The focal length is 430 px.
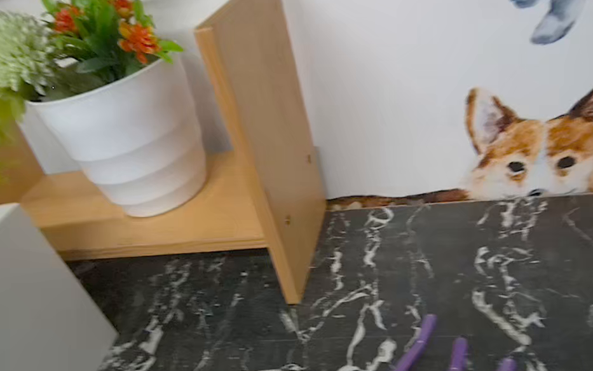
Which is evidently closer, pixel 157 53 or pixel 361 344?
pixel 361 344

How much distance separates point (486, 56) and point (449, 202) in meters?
0.150

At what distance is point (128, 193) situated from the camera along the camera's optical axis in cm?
40.5

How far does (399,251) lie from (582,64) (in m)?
0.227

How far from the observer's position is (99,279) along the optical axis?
502mm

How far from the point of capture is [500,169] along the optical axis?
451 millimetres

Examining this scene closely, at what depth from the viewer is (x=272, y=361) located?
0.339 m

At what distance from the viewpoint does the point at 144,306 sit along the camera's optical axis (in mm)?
443

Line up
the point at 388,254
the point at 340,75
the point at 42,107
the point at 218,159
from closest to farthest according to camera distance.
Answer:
1. the point at 42,107
2. the point at 388,254
3. the point at 340,75
4. the point at 218,159

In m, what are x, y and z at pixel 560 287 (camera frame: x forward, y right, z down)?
(0.322, 0.216, 0.077)

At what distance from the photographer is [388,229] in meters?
0.441

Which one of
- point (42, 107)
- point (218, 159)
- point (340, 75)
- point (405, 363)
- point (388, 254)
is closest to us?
point (405, 363)

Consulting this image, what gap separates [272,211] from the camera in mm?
346

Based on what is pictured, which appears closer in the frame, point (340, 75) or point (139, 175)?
point (139, 175)

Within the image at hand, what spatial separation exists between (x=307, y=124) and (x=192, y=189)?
0.130 metres

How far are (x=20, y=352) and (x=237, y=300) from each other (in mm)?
173

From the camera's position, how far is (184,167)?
16.40 inches

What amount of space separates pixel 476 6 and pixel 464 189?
0.563 ft

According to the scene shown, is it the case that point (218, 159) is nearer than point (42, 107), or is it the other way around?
point (42, 107)

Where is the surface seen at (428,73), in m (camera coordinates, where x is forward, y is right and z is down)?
(0.429, 0.130, -0.098)

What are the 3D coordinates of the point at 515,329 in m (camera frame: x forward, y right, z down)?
(0.300, 0.168, 0.102)

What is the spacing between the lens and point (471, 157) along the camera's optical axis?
1.487 ft

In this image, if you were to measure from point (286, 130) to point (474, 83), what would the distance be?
0.189 metres
